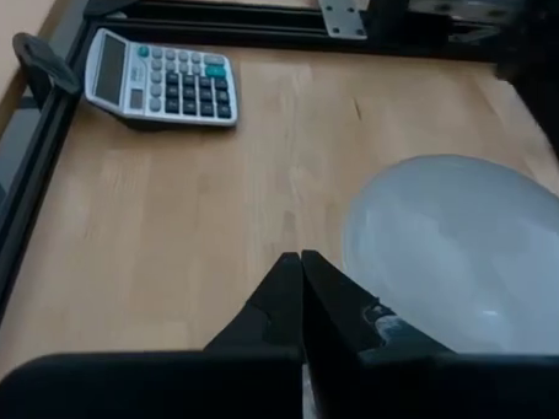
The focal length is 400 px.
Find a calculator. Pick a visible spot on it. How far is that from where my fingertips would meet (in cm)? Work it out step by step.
Where the fingertips would meet: at (301, 271), depth ≈ 11.0 cm
Calculator: at (161, 86), depth ≈ 39.2 cm
Forward = object depth − fingertip depth = 39.2 − 11.0 = 28.2 cm
Right of the fingertips ≈ -11.2 cm
Down from the fingertips ≈ -13.3 cm
Total distance = √(forward² + right² + down²) = √(28.2² + (-11.2)² + (-13.3)²) = 33.1 cm
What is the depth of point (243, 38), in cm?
48.7
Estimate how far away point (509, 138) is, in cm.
44.1
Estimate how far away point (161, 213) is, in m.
0.331
